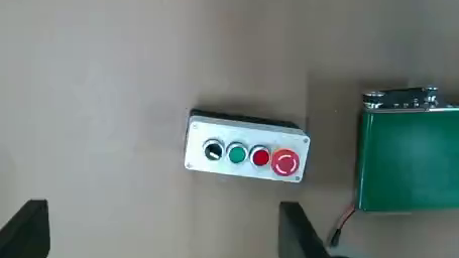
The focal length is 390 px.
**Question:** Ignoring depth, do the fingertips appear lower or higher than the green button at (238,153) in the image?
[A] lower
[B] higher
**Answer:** A

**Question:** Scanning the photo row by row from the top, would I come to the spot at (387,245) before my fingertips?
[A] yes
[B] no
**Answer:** B

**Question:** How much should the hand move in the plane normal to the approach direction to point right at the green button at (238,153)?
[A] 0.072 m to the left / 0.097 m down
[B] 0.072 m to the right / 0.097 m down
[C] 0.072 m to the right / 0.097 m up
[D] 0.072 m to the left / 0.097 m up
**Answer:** B

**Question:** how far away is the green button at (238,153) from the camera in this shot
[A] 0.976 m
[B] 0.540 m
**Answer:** B

